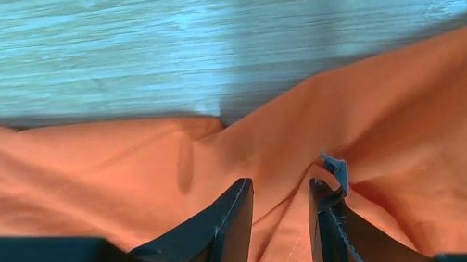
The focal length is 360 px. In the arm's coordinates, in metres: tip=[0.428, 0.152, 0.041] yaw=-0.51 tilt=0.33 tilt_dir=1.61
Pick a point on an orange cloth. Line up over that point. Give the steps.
Orange cloth: at (452, 125)
Going straight down, the gripper lands at: (284, 168)
Gap right in the image ≈ 0.062 m
Gap up in the image ≈ 0.030 m
Image right, in the arm's axes = (cos(yaw), sin(yaw)) = (cos(-0.51), sin(-0.51)) = (0.873, -0.488)
Image up, in the arm's axes = (-sin(yaw), cos(yaw)) = (0.488, 0.873)
Move = gap right × image right + gap up × image up = 0.062 × (0.873, -0.488) + 0.030 × (0.488, 0.873) = (0.069, -0.004) m
Target = tip + move = (0.428, 0.152) + (0.069, -0.004) = (0.497, 0.148) m
Distance to move = √(0.069² + (-0.004)²) = 0.069 m
Lined up already (within 0.02 m)? 0.069 ≥ 0.02, so no
